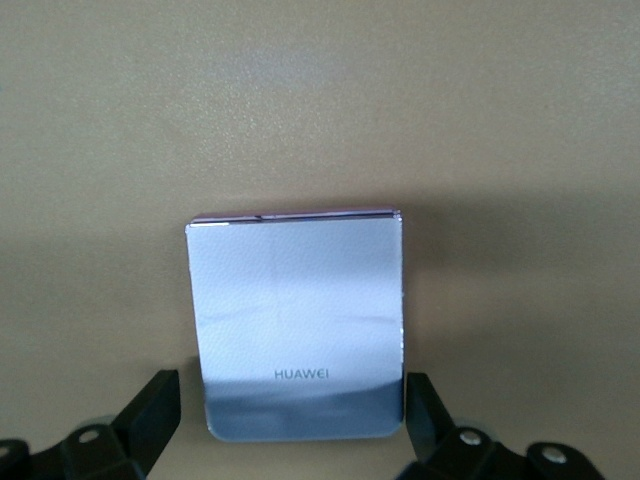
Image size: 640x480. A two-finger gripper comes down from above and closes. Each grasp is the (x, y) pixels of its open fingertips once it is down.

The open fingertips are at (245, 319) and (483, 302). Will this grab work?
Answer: No

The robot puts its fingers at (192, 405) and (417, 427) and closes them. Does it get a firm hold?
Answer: Yes

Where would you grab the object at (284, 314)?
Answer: [[187, 322], [425, 316]]

